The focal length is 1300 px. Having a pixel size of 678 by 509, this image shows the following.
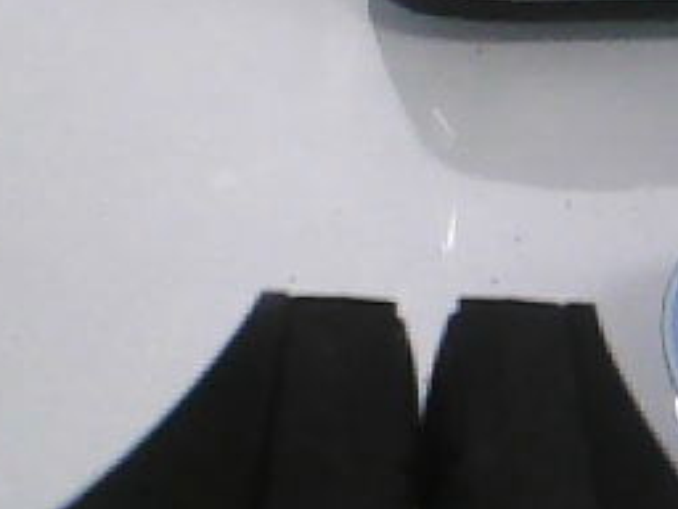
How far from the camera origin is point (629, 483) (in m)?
0.091

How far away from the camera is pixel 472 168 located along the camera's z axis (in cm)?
52.3

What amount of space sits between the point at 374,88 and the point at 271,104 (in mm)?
45

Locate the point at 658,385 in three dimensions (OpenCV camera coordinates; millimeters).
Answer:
(109, 45, 447)

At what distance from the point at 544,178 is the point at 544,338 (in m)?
0.412

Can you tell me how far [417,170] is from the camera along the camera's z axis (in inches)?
20.61

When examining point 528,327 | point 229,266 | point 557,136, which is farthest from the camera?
point 557,136

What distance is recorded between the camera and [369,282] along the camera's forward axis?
486 mm

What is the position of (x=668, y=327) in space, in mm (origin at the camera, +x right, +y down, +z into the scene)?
(99, 22, 391)

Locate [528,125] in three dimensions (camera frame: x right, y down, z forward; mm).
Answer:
(79, -53, 538)

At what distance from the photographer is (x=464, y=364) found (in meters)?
0.106

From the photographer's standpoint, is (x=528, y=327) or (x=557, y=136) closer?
(x=528, y=327)

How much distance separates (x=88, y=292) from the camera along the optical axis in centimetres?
49.2

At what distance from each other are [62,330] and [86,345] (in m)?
0.012

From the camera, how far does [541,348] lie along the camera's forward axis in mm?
109

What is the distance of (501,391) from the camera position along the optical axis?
0.335 ft

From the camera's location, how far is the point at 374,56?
57.5cm

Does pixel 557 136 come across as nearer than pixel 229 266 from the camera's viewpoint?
No

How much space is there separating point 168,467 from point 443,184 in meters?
0.433

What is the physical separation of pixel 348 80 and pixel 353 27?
0.039 metres

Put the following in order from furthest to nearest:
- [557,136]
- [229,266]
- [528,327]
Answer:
1. [557,136]
2. [229,266]
3. [528,327]

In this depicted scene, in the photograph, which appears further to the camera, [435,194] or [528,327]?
[435,194]

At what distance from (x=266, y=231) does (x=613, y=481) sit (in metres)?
0.418
